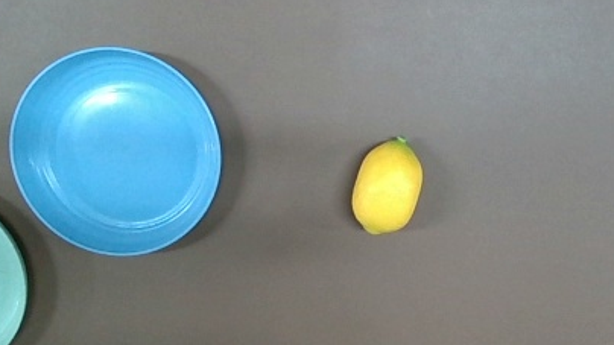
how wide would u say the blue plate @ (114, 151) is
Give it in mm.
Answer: Best guess: 201 millimeters.
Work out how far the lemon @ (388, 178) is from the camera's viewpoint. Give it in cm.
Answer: It's roughly 52.6 centimeters from the lens.
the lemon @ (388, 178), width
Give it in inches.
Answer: Around 2.3 inches across.
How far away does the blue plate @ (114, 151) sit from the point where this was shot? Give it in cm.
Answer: About 57.3 centimeters from the camera.
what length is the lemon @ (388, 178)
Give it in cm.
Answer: I'd put the lemon @ (388, 178) at 9.3 centimeters.
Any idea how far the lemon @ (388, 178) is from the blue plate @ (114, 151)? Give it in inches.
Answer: Roughly 10.8 inches.
